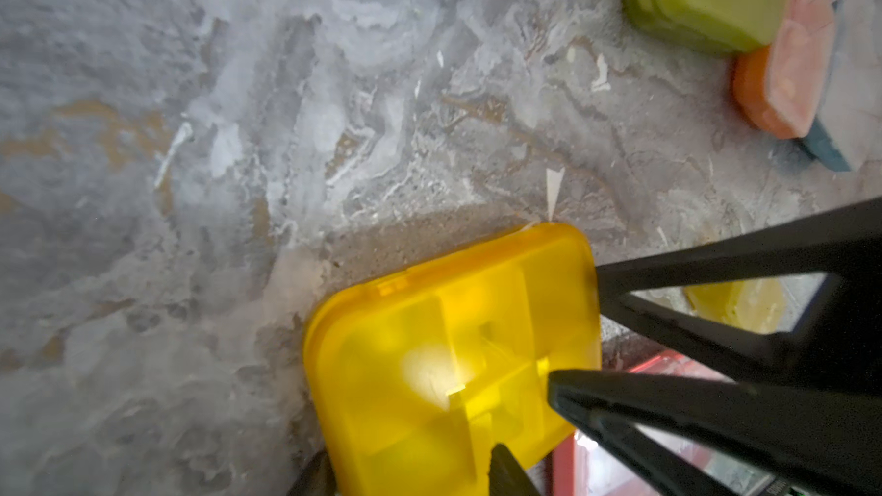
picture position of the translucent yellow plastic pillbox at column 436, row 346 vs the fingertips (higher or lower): higher
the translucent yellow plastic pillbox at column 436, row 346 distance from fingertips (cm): 4
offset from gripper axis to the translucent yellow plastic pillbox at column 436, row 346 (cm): right by 1, then up by 3
